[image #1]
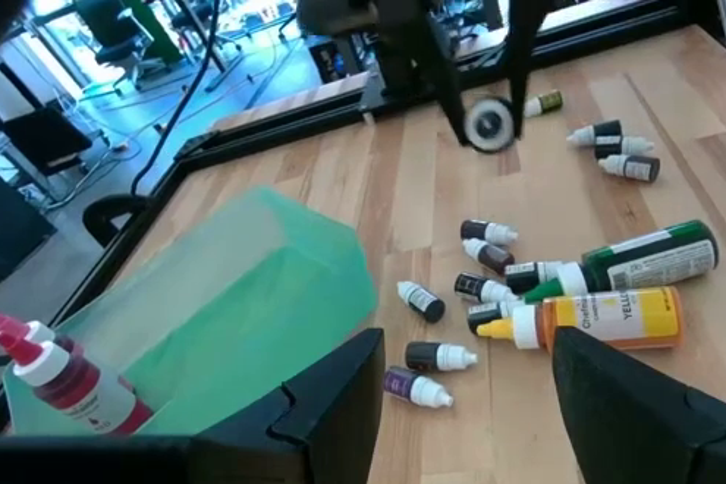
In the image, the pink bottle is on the left.
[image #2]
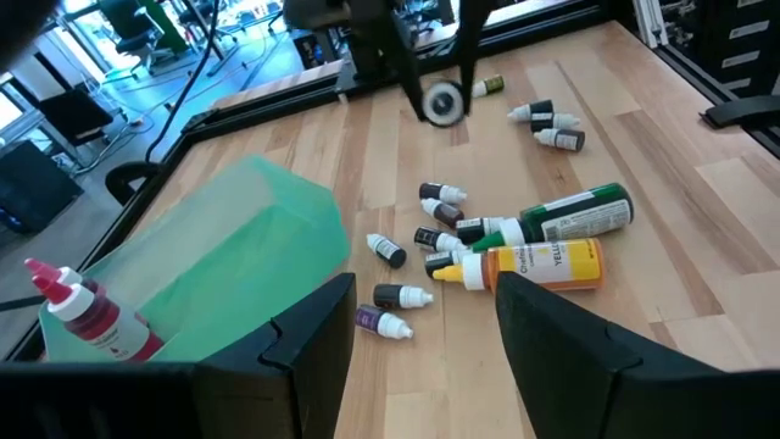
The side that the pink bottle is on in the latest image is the left.
